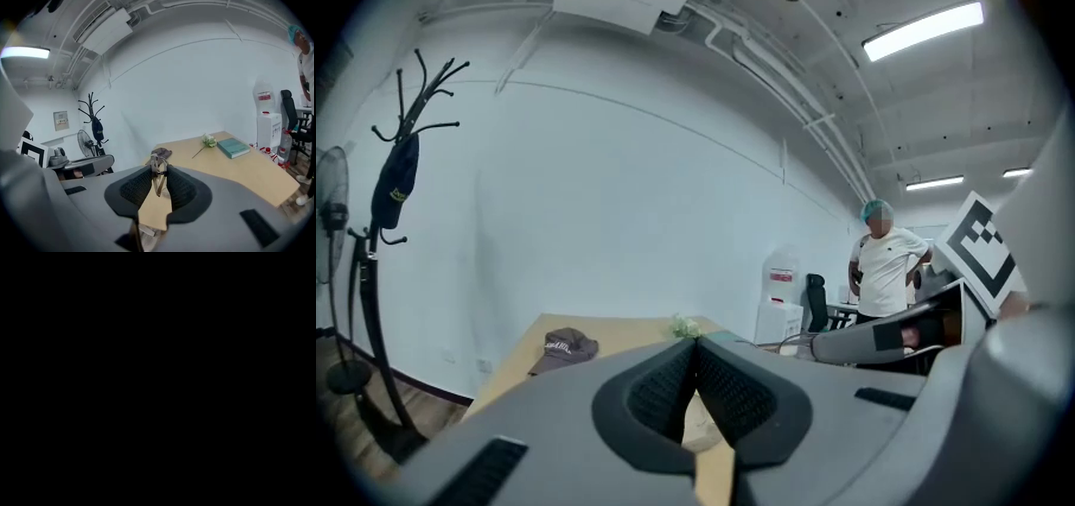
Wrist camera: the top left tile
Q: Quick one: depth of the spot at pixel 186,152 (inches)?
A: ~28.8 inches
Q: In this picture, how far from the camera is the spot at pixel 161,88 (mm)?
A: ~1180 millimetres
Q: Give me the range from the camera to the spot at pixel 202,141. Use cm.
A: ~86.1 centimetres
